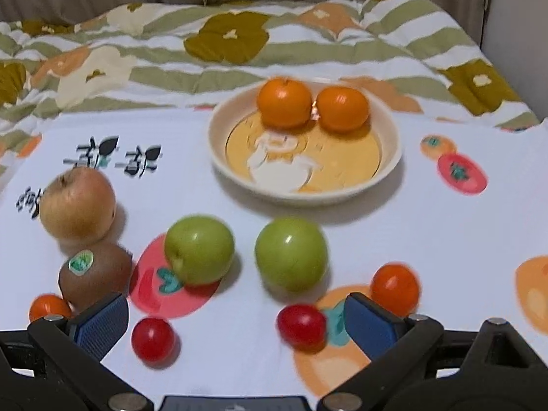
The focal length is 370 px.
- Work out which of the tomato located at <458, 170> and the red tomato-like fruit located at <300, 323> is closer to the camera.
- The red tomato-like fruit.
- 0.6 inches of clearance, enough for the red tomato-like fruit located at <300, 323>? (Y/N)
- N
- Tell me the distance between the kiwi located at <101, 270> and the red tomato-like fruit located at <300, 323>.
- About 5.9 inches, straight-line.
